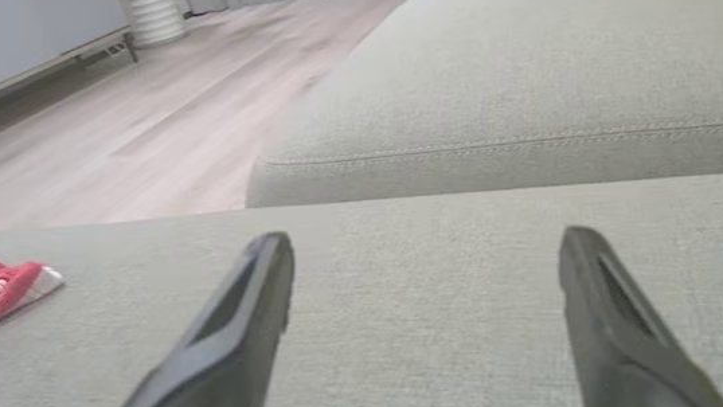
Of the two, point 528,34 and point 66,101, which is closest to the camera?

Point 528,34, I think.

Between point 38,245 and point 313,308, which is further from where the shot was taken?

Point 38,245, it's more distant.

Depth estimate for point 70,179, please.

182.9 cm.

